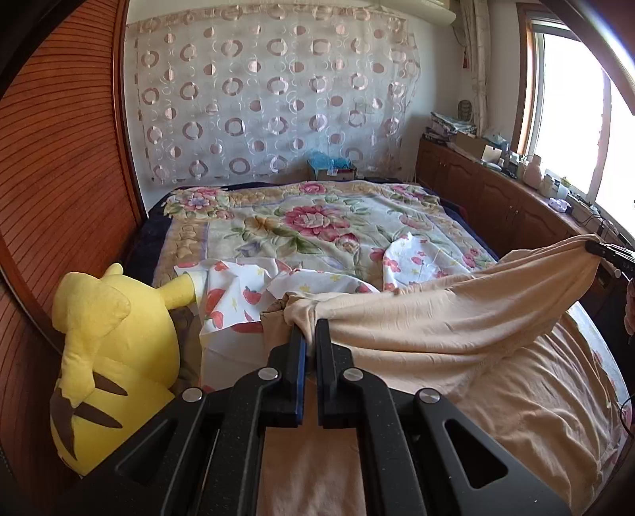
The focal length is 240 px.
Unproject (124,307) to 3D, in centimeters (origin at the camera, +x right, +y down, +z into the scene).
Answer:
(-25.8, 5.5, 26.4)

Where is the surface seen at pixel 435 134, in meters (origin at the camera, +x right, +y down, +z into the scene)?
(1.032, -1.099, 1.626)

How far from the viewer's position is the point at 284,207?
3.286ft

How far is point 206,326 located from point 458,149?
1922 millimetres

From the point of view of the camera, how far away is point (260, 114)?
4.762 feet

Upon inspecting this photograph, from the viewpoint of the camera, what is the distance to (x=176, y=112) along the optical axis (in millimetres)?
1261

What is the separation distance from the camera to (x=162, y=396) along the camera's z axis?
298mm

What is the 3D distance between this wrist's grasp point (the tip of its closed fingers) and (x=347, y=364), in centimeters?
4.7

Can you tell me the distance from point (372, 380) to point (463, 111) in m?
2.450

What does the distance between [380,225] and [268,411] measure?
936 mm

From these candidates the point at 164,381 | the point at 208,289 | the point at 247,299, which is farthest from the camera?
the point at 247,299

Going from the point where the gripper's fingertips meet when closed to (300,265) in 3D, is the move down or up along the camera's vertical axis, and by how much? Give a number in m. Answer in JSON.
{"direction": "up", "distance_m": 0.041}

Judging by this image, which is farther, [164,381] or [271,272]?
[271,272]

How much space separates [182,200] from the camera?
0.943 meters

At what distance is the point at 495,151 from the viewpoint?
3.965 feet

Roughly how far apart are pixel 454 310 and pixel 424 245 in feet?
2.378

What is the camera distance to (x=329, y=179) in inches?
64.15

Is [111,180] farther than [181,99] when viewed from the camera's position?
No

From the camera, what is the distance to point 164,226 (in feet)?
2.570

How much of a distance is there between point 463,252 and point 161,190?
6.511 ft

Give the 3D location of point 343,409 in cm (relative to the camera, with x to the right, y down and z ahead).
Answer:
(1.0, 4.2, 6.4)

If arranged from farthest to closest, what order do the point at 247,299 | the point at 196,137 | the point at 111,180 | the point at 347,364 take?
the point at 196,137, the point at 111,180, the point at 247,299, the point at 347,364

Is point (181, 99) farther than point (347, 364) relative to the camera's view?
Yes

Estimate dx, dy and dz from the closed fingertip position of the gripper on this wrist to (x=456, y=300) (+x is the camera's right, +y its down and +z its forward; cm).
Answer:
(12.2, -0.7, 4.8)

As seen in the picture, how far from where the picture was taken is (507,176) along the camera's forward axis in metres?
1.126

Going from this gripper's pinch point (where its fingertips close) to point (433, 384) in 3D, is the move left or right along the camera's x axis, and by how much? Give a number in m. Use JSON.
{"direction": "right", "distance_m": 0.081}

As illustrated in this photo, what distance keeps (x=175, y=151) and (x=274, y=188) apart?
38.30 inches
